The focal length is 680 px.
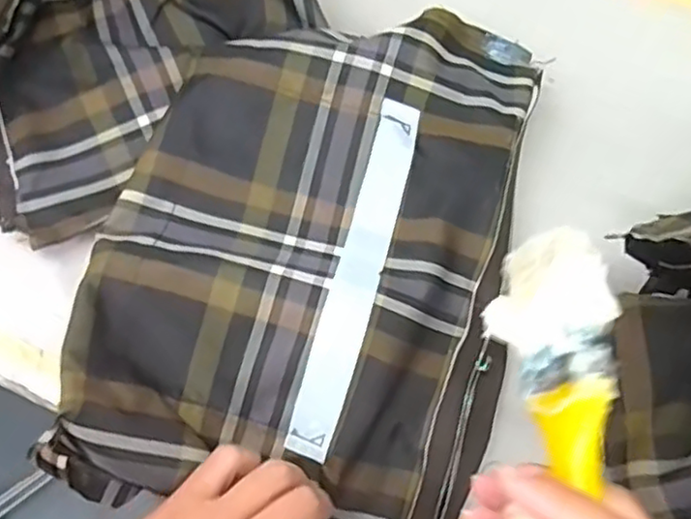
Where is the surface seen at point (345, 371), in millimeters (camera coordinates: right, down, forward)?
(0, 58, 353)

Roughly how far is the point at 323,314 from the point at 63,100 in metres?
0.217

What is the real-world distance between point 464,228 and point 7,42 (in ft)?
0.992

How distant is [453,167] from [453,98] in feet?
0.144

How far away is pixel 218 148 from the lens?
39.1 cm

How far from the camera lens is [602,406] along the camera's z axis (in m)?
0.231

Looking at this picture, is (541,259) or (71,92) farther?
(71,92)

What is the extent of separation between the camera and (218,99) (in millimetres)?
393

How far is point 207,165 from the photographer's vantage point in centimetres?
39.1

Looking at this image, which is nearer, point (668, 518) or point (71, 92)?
point (668, 518)

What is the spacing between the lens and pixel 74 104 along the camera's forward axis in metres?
0.415

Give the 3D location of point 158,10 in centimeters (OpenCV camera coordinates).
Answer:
(-11.7, -15.6, 42.3)

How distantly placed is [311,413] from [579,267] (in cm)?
16.7

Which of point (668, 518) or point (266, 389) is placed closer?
point (668, 518)

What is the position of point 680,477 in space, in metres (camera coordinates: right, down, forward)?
(0.150, 0.098, 0.303)

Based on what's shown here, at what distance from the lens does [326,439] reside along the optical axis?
35.4 cm

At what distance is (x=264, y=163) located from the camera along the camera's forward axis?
393mm

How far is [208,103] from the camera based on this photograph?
39.2cm

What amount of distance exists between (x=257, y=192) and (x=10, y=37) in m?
0.188

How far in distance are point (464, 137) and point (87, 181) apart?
231 mm

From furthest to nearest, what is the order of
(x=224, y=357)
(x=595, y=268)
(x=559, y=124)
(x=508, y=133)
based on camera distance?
(x=559, y=124)
(x=508, y=133)
(x=224, y=357)
(x=595, y=268)

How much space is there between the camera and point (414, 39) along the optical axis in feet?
1.318

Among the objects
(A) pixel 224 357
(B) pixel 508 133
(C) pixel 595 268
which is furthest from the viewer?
(B) pixel 508 133
